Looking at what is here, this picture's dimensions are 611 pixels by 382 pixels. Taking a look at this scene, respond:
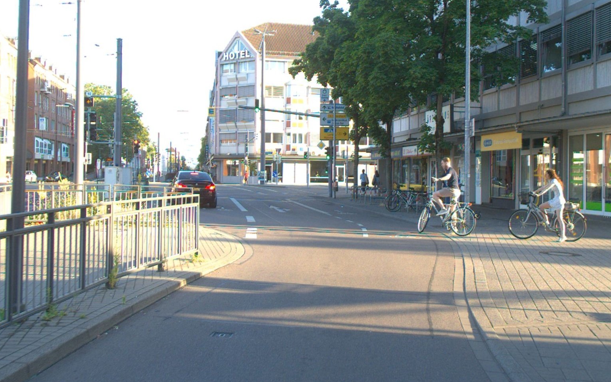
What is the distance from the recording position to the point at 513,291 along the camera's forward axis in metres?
8.38

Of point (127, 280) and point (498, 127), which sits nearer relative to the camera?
point (127, 280)

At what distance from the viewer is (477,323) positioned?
6737 millimetres

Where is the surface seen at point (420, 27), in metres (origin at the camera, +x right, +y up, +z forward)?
(4.32, 5.85, 23.86)

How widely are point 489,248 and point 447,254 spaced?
4.94 feet

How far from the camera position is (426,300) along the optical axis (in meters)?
7.78

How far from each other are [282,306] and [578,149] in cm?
1934

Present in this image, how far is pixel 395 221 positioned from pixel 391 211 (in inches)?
193

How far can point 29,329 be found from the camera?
554 centimetres

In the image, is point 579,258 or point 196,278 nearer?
point 196,278

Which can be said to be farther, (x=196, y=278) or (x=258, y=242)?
(x=258, y=242)

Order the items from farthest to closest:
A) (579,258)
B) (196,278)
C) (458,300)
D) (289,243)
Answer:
(289,243) → (579,258) → (196,278) → (458,300)

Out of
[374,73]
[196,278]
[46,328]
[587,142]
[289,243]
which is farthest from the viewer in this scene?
[587,142]

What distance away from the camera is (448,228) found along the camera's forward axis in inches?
651

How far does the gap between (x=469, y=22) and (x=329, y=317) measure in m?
15.1

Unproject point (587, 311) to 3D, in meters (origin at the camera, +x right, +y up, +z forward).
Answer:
(3.16, -1.28, 7.24)

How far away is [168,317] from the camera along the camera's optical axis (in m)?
6.50

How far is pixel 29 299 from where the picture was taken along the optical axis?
5.52 m

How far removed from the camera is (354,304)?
736 cm

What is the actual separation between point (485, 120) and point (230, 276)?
23.8 meters

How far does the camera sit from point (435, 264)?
10679mm

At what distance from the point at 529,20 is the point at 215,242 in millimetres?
14049

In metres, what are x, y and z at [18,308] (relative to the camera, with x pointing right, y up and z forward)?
(-2.45, -0.95, 5.48)
